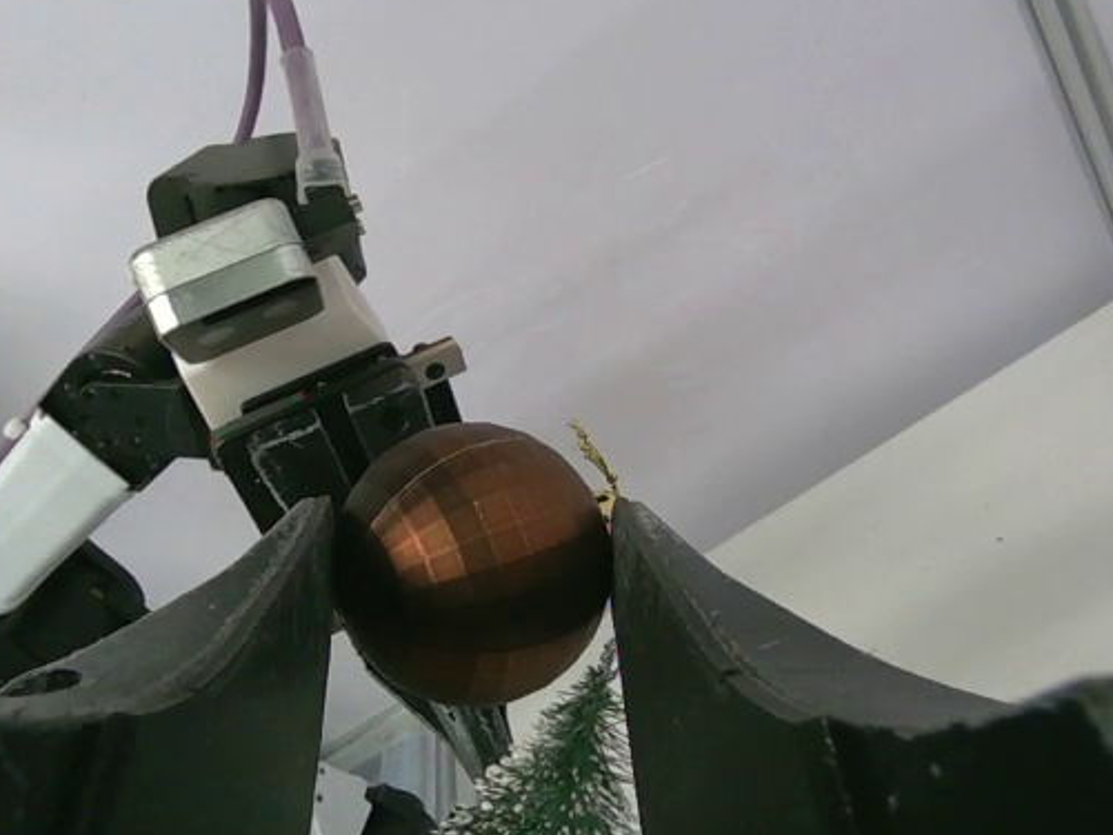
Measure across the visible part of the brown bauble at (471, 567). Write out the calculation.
Actual size: about 4.7 cm
Endpoints: (462, 704), (482, 422)
Apparent size = sqrt((482 - 462)^2 + (704 - 422)^2) = 283 px
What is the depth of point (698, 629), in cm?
8.8
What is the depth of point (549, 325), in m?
0.779
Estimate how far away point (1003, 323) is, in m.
0.798
